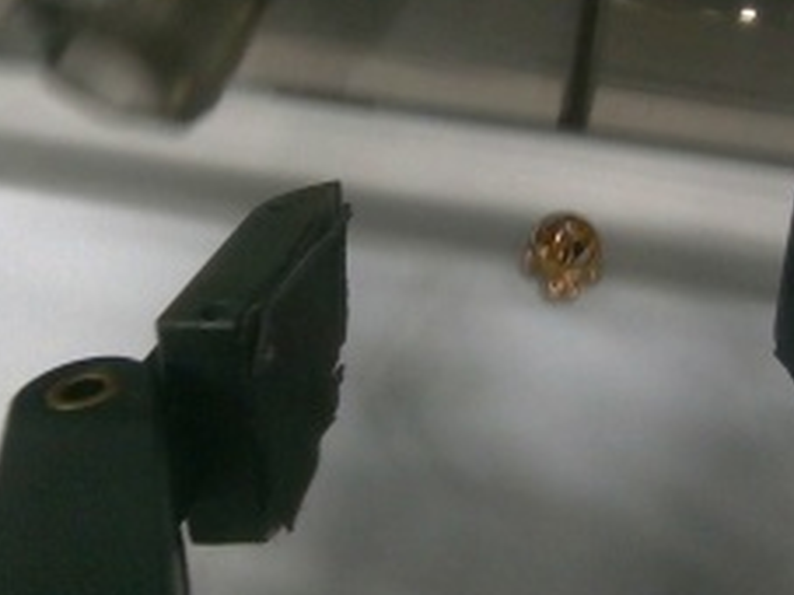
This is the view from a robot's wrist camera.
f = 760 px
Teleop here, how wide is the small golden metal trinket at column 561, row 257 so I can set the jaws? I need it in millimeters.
12 mm

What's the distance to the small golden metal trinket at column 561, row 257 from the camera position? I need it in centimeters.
12.1 cm

